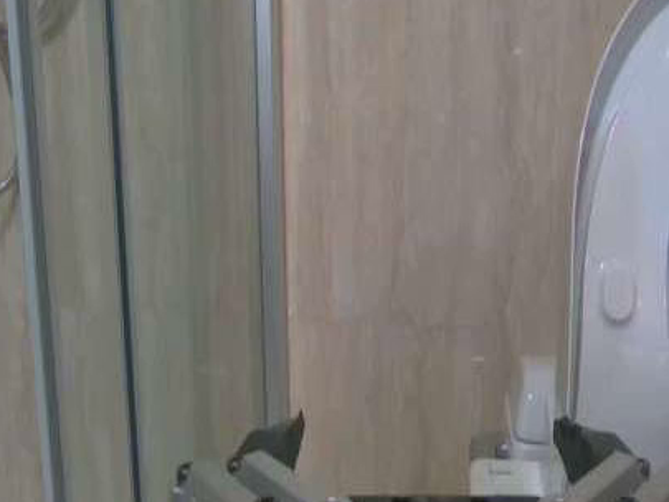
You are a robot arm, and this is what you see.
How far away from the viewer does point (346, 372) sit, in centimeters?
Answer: 93.7
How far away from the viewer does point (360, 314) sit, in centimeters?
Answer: 92.1
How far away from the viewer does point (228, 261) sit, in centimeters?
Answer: 83.3
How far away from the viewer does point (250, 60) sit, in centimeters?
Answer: 88.5
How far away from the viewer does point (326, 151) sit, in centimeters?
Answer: 91.0
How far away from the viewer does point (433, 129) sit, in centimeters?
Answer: 86.3
